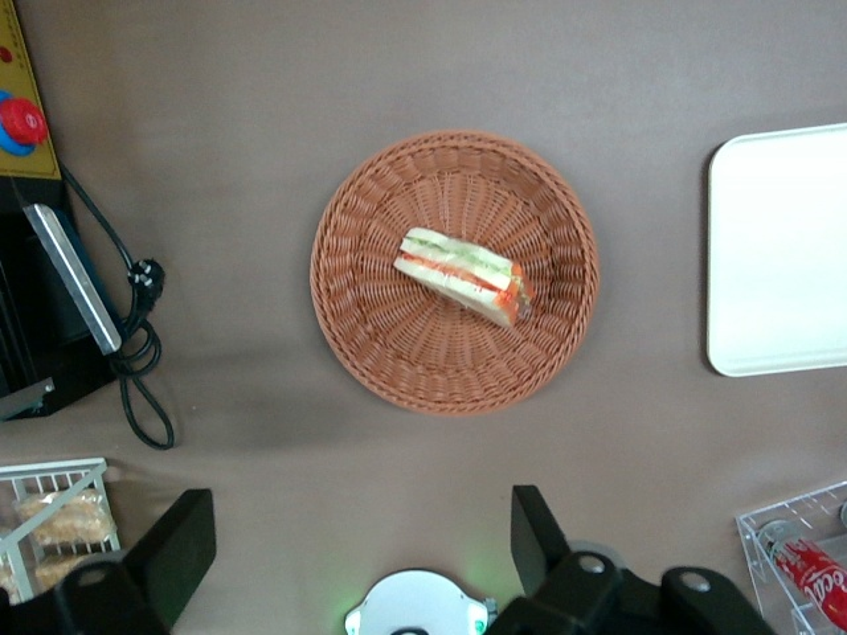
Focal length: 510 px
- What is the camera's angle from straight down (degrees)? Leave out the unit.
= 13
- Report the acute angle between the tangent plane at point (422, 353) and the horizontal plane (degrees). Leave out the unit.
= 5
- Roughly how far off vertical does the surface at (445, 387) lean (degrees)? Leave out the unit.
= 34
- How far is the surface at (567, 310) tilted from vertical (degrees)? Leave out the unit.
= 31
